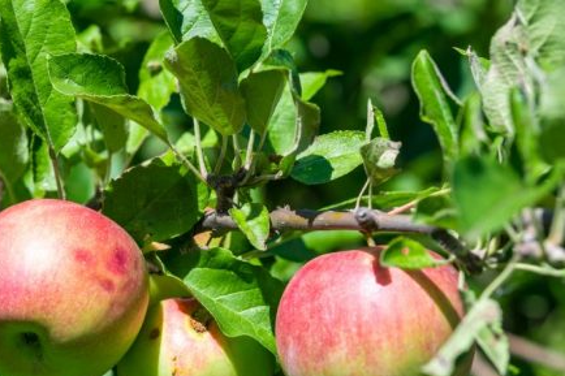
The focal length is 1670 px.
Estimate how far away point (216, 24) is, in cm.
62.6
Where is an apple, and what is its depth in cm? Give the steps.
Pixel: (369, 335)
Opposite edges: (275, 332), (470, 353)
Size in the image = sqrt((470 - 275)^2 + (353 - 332)^2) = 196 px
Real size: about 7.0 cm
Distance from the camera = focal length * real size / size in the image = 1670 * 7.0 / 196 = 59.6 cm
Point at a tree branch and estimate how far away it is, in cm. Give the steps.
Pixel: (350, 223)
Opposite edges: (207, 212), (481, 262)
Size in the image = sqrt((481 - 207)^2 + (262 - 212)^2) = 279 px
Real size: about 10.2 cm
Distance from the camera = focal length * real size / size in the image = 1670 * 10.2 / 279 = 61.1 cm
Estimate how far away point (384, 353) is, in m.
0.587
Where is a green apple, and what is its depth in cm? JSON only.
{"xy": [192, 371], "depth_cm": 63.7}
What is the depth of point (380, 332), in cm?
58.8
